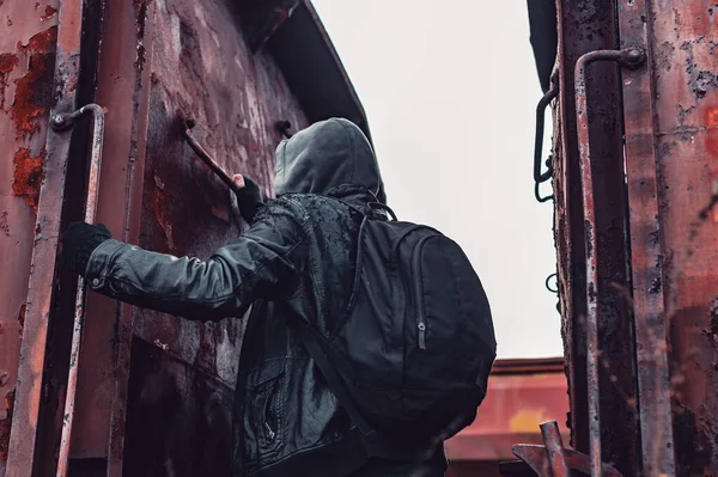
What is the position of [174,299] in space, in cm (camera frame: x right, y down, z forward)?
(-49, 16, 249)

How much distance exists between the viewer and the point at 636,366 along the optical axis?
241 cm

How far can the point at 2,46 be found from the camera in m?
3.19

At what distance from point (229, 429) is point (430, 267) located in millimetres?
1351

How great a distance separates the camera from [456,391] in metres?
2.59

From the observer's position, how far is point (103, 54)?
312 centimetres

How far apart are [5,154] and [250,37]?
6.67 feet

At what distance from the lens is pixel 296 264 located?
273cm

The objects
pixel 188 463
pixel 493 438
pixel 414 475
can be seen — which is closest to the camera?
pixel 414 475

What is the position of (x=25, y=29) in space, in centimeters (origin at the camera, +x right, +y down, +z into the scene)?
(-112, -70, 318)

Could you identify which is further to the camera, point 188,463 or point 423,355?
point 188,463

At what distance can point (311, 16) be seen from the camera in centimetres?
539

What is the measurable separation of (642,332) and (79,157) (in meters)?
1.78

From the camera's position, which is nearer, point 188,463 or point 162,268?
point 162,268

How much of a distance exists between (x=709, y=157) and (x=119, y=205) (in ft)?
5.69

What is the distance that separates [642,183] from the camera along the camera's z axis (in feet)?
8.27

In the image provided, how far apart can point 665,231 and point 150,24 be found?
188 centimetres

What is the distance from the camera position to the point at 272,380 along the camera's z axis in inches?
107

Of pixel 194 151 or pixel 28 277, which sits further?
pixel 194 151

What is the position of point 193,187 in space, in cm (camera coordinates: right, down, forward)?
(-63, -20, 360)

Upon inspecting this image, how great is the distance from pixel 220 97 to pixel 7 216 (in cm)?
138

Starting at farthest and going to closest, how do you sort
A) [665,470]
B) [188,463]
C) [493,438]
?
[493,438]
[188,463]
[665,470]

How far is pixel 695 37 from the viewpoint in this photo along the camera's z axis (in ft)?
8.66
